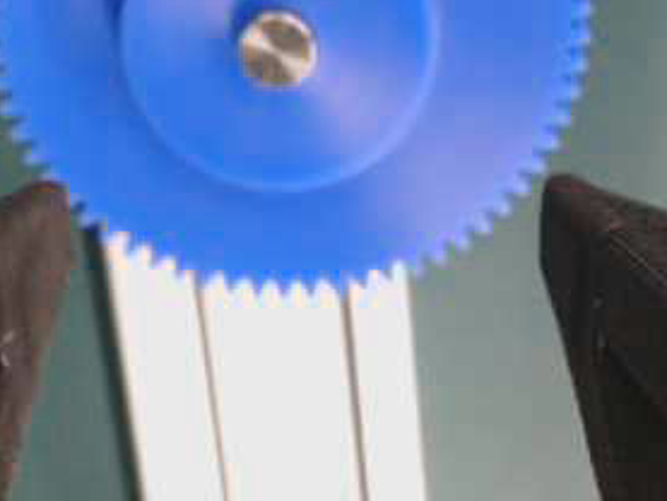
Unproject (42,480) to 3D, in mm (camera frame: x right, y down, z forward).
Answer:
(-73, 57, 388)

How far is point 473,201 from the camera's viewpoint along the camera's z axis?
0.22 meters

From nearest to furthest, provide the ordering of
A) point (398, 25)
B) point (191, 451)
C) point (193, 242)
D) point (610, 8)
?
point (398, 25) < point (193, 242) < point (610, 8) < point (191, 451)

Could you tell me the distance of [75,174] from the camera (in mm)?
222

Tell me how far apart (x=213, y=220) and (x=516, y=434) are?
174mm

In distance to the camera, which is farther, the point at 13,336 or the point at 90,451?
the point at 90,451

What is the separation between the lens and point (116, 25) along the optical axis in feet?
0.69

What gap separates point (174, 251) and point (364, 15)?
0.05 metres

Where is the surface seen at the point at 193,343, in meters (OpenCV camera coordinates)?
(-0.032, 0.021, 0.350)

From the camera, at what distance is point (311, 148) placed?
20.9 cm

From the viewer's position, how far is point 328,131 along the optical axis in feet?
0.68

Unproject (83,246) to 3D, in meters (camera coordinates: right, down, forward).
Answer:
(-0.059, -0.001, 0.360)

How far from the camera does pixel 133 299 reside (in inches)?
13.62

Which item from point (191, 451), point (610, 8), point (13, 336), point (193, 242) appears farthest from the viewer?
point (191, 451)

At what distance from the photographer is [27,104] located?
22.0cm

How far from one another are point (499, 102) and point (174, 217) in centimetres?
5.0

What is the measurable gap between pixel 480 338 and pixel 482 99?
0.512 ft

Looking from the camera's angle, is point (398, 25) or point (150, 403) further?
point (150, 403)

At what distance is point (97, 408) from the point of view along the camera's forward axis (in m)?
0.38

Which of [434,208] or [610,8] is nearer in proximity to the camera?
[434,208]

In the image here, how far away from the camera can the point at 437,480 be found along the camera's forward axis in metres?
0.38
